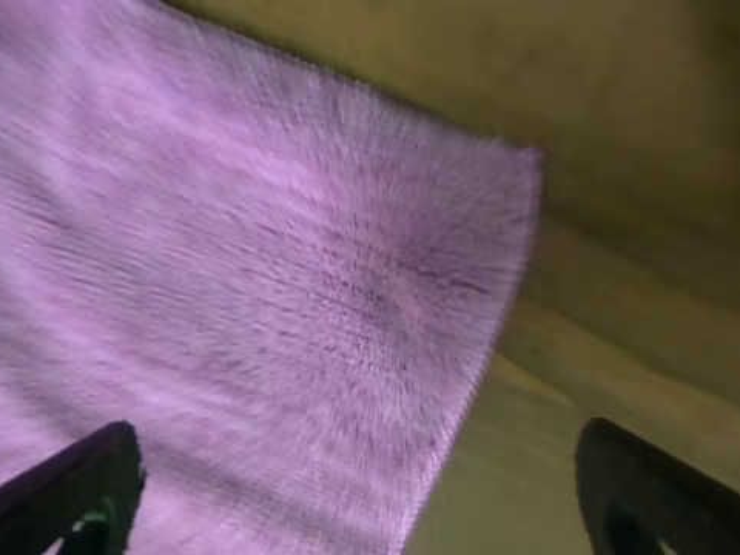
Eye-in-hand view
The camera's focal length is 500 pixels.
Question: The purple cloth at (196, 247): still ahead of the fingertips after they advance 7 in in the direction they face? Write 1 for yes and 0 for no.
Answer: 0

Question: Lateral offset, tool tip to the purple cloth at (196, 247)? I need it in inches. No need to be exact.
Answer: Left by 2 in.

